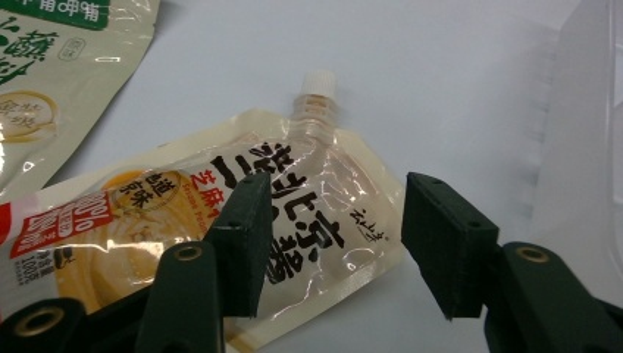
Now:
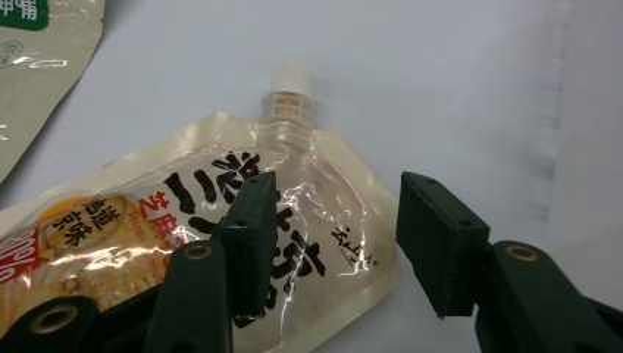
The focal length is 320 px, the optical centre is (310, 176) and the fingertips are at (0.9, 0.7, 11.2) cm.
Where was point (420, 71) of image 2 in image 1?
[427, 86]
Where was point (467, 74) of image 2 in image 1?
[467, 92]
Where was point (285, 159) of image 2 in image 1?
[313, 151]
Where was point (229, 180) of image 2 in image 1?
[264, 165]
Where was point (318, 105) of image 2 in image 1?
[339, 108]
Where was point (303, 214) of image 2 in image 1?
[325, 197]
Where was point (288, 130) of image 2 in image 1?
[316, 127]
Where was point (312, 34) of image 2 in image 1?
[335, 49]
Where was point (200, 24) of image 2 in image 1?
[239, 33]
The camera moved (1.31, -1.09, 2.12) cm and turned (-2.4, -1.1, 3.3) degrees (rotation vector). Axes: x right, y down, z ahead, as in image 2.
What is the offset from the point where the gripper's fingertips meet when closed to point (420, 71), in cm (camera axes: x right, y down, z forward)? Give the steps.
Match in image 1: (427, 86)
Lens distortion: small
Without the rotation = (427, 86) rotated by (2.4, 1.1, -3.3) degrees = (430, 64)
Disparity in x = 430 - 420 = 10 px
Pixels from centre = 430 - 310 = 120 px
Depth = (focal length × move right - pixels from centre × move ahead) / disparity = (320 × 1.31 - 120 × 2.12) / 10 = (419.2 - 254.4) / 10 = 164.8 / 10 = 16.5 cm
Right of the camera = (x - centre x) × depth / focal length = (420 - 310) × 16.5 / 320 = 5.7 cm
Down from the camera = (y - centre y) × depth / focal length = (71 - 176) × 16.5 / 320 = -5.4 cm
From the fingertips = (right, down, depth) - fingertips = (5.7, -5.4, 16.5) - (0.9, 0.7, 11.2) = (4.8, -6.1, 5.3) cm
Between the fingers? no
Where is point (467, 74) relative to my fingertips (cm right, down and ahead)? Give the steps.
Match in image 1: (467, 92)
Lens distortion: small
Without the rotation = (467, 92) rotated by (2.4, 1.1, -3.3) degrees = (471, 67)
Disparity in y = 67 - 74 = -7 px, too small to triangulate
Depth by eye ≈ 16.0 cm
Right of the camera = (x - centre x) × depth / focal length = (467 - 310) × 16.0 / 320 = 7.8 cm
Down from the camera = (y - centre y) × depth / focal length = (74 - 176) × 16.0 / 320 = -5.1 cm
From the fingertips = (right, down, depth) - fingertips = (7.8, -5.1, 16.0) - (0.9, 0.7, 11.2) = (6.9, -5.8, 4.8) cm
Between the fingers? no
